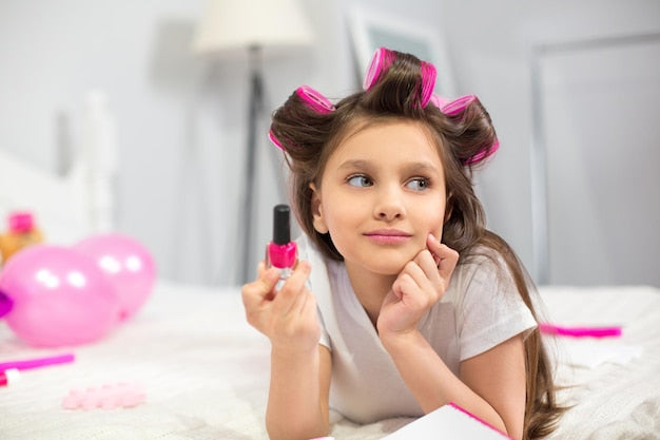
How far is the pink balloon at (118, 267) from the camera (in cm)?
161.5
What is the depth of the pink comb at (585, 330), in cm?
132.9
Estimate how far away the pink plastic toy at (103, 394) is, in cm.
103.6
